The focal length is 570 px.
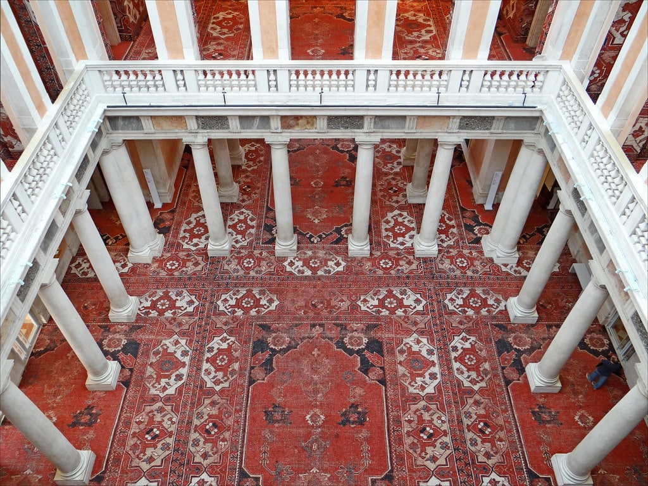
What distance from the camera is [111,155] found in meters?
10.1

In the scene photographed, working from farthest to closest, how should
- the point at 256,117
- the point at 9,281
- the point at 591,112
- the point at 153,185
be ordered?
1. the point at 153,185
2. the point at 256,117
3. the point at 591,112
4. the point at 9,281

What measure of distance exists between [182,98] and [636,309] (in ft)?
24.0

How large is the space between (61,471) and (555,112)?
9477mm

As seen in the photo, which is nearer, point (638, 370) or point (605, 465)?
point (638, 370)

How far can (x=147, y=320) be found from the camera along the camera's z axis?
1096 cm

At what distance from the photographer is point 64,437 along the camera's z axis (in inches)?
332

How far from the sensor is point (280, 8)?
8719 mm

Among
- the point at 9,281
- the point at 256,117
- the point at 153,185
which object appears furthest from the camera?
the point at 153,185

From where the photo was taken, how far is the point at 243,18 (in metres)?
15.3

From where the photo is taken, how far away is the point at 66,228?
8.16 m

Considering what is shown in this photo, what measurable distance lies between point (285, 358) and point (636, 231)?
612 centimetres

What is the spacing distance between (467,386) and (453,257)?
3.03 meters

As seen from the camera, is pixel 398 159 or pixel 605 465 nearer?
pixel 605 465

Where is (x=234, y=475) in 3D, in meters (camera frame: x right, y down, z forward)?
(-1.40, 3.63, 8.88)

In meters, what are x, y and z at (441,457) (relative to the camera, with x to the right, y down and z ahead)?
(1.87, 3.41, 9.05)

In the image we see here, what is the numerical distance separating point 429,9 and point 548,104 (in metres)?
7.72

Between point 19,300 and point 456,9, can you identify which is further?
point 456,9

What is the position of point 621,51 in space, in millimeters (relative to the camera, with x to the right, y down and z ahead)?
(4033, -2593, 7699)

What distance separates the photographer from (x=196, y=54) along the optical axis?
9227 mm

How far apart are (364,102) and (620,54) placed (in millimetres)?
3791

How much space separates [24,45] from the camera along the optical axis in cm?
756

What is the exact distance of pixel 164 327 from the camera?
1083cm
